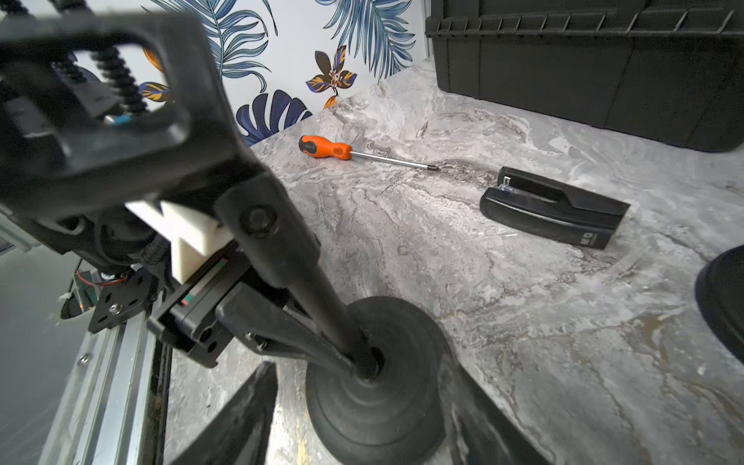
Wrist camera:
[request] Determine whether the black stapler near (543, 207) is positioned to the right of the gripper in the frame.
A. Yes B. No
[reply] A
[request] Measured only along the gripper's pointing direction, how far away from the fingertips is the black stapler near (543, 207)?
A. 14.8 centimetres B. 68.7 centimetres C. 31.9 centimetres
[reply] A
